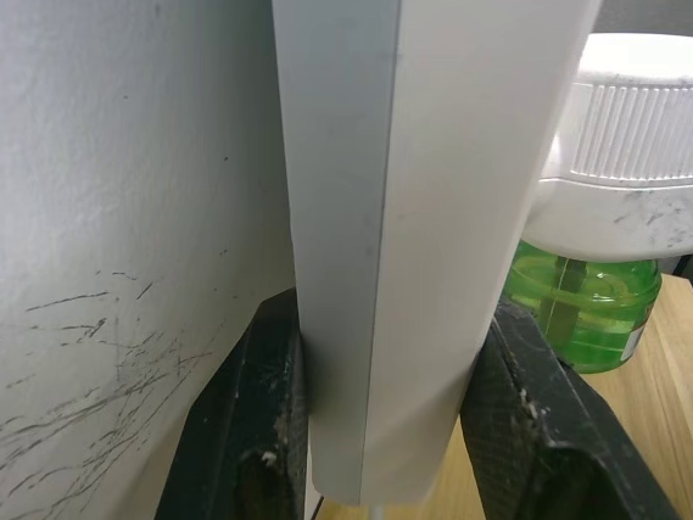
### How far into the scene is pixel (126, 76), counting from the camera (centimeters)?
I'd estimate 6.7 cm.

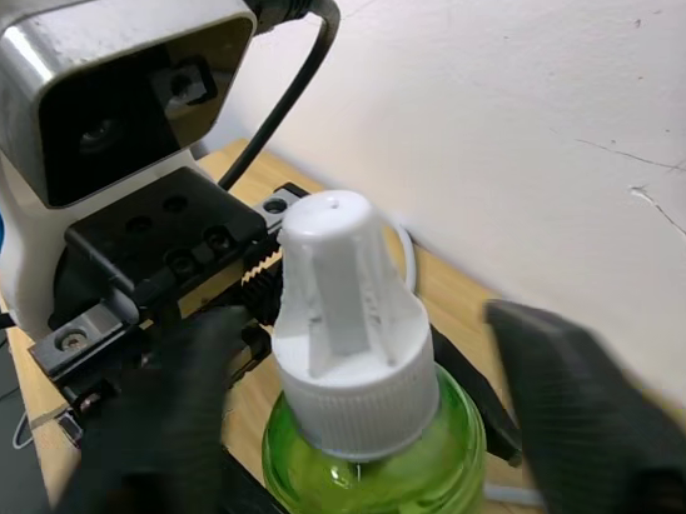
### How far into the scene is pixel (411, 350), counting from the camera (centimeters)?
I'd estimate 8.3 cm.

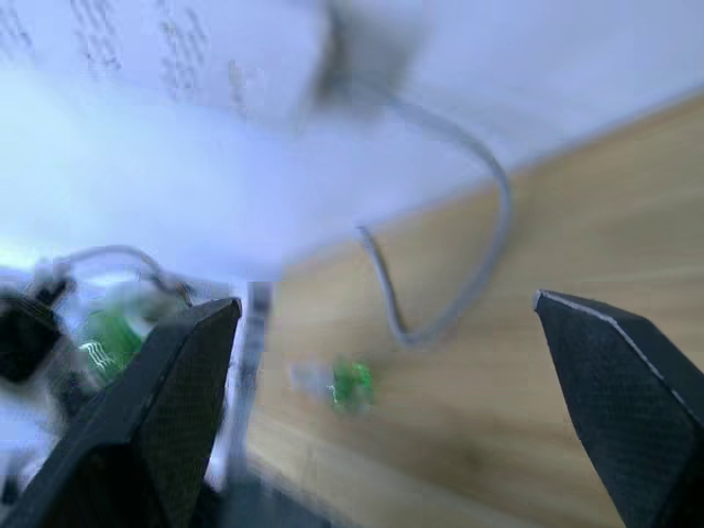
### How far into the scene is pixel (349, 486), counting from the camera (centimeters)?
I'd estimate 41.2 cm.

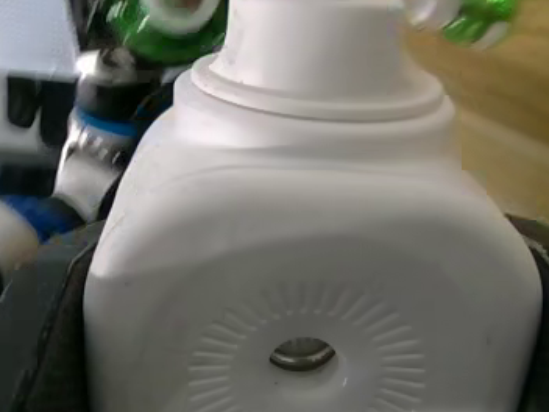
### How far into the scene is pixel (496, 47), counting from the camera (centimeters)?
I'd estimate 40.9 cm.

